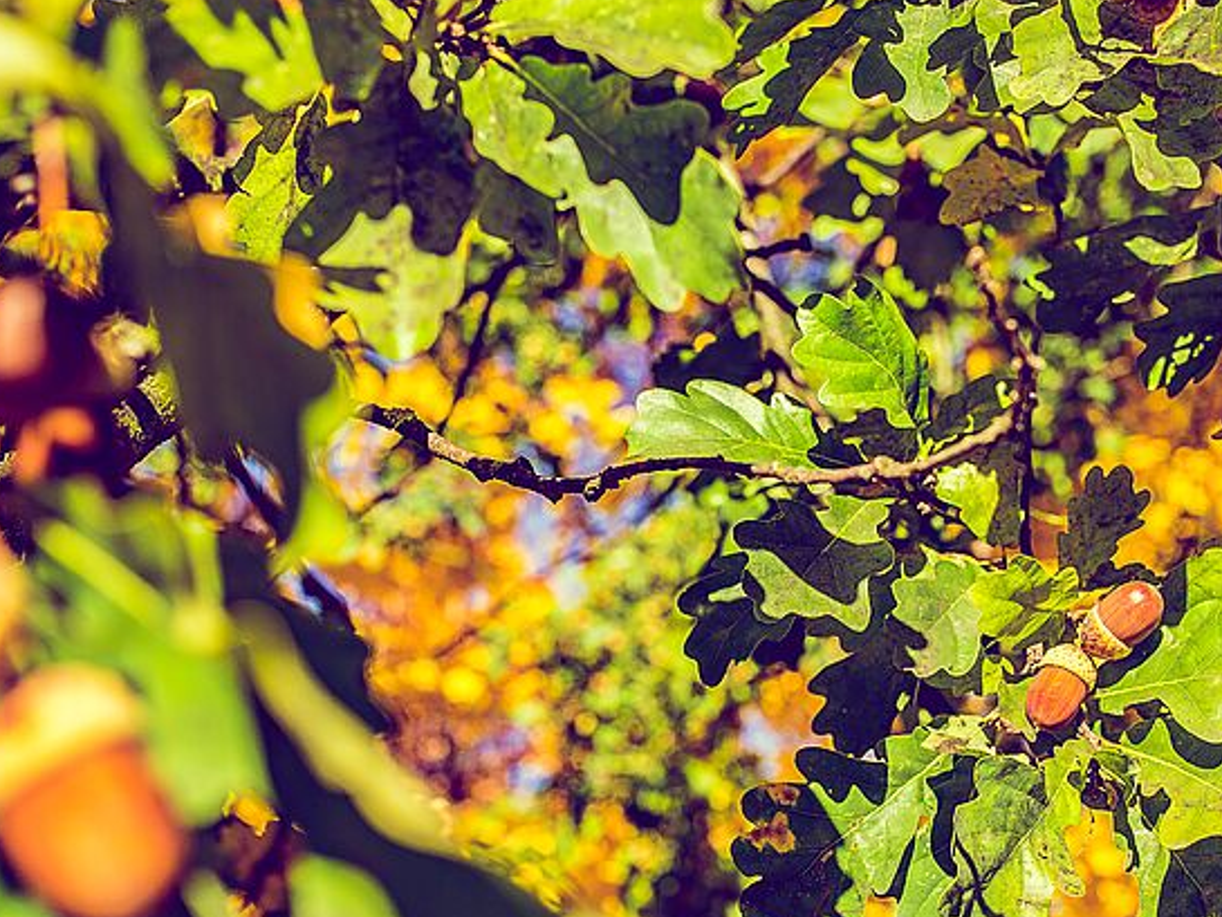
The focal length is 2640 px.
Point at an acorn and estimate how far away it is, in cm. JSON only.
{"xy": [75, 797], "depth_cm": 30.2}
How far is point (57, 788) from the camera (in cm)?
30.1
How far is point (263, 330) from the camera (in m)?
0.31
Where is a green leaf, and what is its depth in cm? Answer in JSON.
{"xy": [227, 350], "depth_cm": 30.9}
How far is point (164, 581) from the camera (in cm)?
30.6
